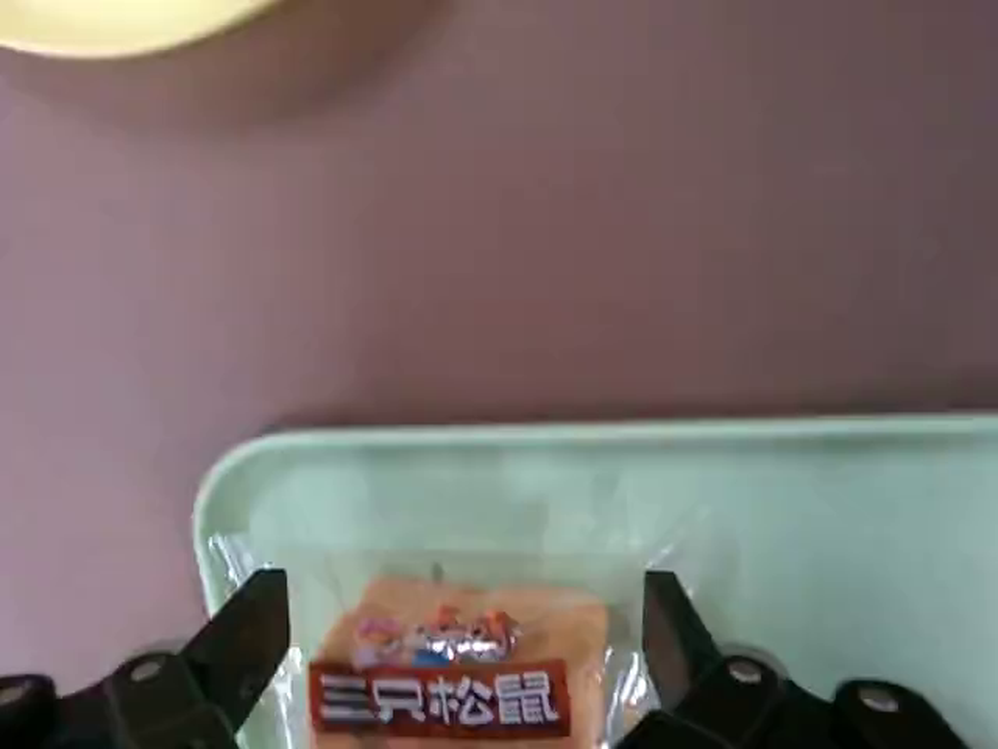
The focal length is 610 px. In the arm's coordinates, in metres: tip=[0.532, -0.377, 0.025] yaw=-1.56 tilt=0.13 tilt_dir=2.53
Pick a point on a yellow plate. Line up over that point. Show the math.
Yellow plate: at (95, 30)
Spot straight below the gripper: (481, 534)
Offset right in the picture ≈ -0.091 m
Offset up in the picture ≈ 0.135 m
Picture right, in the arm's axes = (cos(yaw), sin(yaw)) = (cos(-1.56), sin(-1.56)) = (0.011, -1.000)
Picture up, in the arm's axes = (-sin(yaw), cos(yaw)) = (1.000, 0.011)
Move = offset right × picture right + offset up × picture up = -0.091 × (0.011, -1.000) + 0.135 × (1.000, 0.011) = (0.134, 0.092) m
Target = tip + move = (0.532, -0.377) + (0.134, 0.092) = (0.666, -0.285) m
Length of the move = √(0.134² + 0.092²) = 0.163 m
Lined up before moving (within 0.02 m)? 0.163 ≥ 0.02, so no
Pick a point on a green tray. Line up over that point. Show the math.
Green tray: at (833, 545)
Spot straight below the gripper: (481, 534)
Offset right in the picture ≈ 0.100 m
Offset up in the picture ≈ 0.001 m
Picture right, in the arm's axes = (cos(yaw), sin(yaw)) = (cos(-1.56), sin(-1.56)) = (0.011, -1.000)
Picture up, in the arm's axes = (-sin(yaw), cos(yaw)) = (1.000, 0.011)
Move = offset right × picture right + offset up × picture up = 0.100 × (0.011, -1.000) + 0.001 × (1.000, 0.011) = (0.002, -0.100) m
Target = tip + move = (0.532, -0.377) + (0.002, -0.100) = (0.534, -0.477) m
Length of the move = √(0.002² + (-0.100)²) = 0.100 m
Lined up before moving (within 0.02 m)? 0.100 ≥ 0.02, so no
